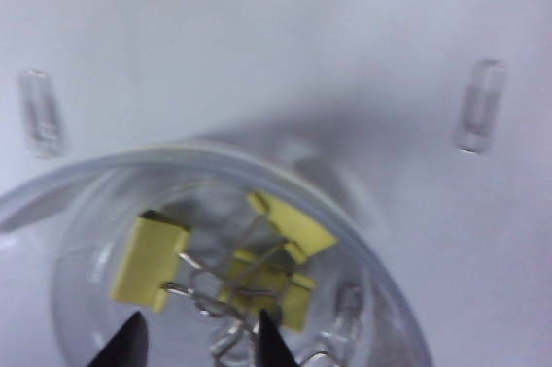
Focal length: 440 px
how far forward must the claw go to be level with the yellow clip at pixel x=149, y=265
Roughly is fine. 1 in.
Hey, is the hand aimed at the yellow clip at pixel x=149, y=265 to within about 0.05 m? Yep.
